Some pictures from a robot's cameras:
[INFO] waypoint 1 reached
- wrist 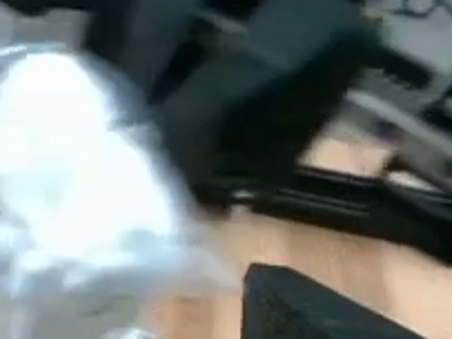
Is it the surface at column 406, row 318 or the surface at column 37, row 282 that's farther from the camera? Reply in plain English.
Farther: the surface at column 406, row 318
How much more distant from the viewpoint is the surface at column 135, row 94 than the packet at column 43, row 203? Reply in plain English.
Around 1.6 inches, I think.
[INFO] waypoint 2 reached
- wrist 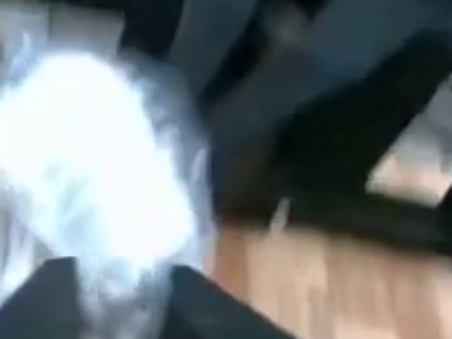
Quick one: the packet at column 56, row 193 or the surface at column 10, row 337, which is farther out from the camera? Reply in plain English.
Looks like the packet at column 56, row 193.
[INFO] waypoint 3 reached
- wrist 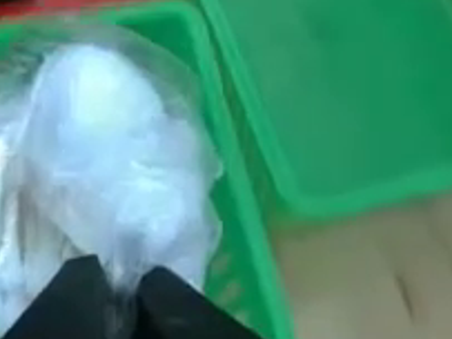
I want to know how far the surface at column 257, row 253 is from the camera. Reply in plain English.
It's 6.3 inches away.
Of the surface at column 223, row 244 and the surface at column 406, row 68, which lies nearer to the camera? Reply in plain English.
The surface at column 223, row 244 is nearer the lens.
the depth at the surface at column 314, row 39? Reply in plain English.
Roughly 9.9 inches.
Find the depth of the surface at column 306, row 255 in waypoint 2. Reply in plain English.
I'd say 23.8 inches.
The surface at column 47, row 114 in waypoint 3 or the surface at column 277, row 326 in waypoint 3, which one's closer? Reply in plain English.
The surface at column 47, row 114 in waypoint 3 is closest.
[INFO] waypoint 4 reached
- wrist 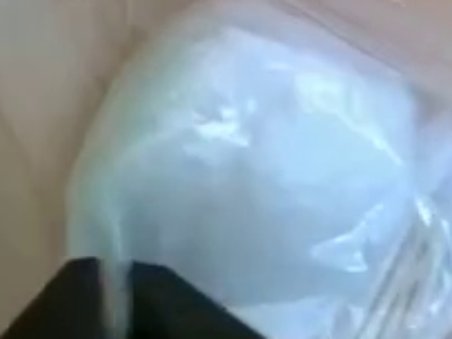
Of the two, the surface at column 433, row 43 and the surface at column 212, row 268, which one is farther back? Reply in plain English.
Probably the surface at column 433, row 43.
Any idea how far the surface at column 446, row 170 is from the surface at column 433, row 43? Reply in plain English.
Best guess: 1.0 inches.
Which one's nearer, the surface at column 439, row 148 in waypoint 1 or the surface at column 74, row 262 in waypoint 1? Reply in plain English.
Going with the surface at column 74, row 262 in waypoint 1.
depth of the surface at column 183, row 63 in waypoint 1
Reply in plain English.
Roughly 7.1 inches from the viewpoint.
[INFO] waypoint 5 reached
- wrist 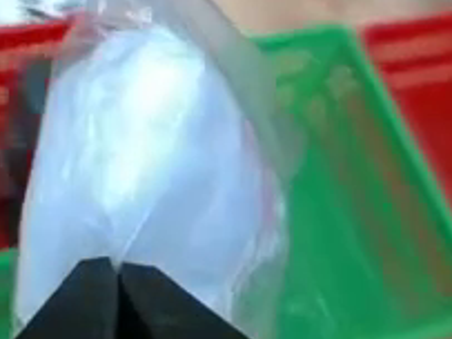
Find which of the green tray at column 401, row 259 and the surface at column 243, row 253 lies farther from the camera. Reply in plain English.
I'd go with the green tray at column 401, row 259.
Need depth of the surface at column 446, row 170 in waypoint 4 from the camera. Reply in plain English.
Approximately 5.9 inches.
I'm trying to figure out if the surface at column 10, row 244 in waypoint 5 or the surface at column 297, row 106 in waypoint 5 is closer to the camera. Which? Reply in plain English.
Going with the surface at column 10, row 244 in waypoint 5.
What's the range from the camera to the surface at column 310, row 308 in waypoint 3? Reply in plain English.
About 8.5 inches.
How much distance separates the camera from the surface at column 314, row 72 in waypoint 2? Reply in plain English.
Around 6.3 inches.
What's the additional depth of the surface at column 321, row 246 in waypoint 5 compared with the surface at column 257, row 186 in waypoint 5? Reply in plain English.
10.2 inches, approximately.
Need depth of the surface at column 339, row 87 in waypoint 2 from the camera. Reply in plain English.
The surface at column 339, row 87 in waypoint 2 sits about 6.4 inches away.
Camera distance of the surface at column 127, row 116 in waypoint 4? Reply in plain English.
4.7 inches.
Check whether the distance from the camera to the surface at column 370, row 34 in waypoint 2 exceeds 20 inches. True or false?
False
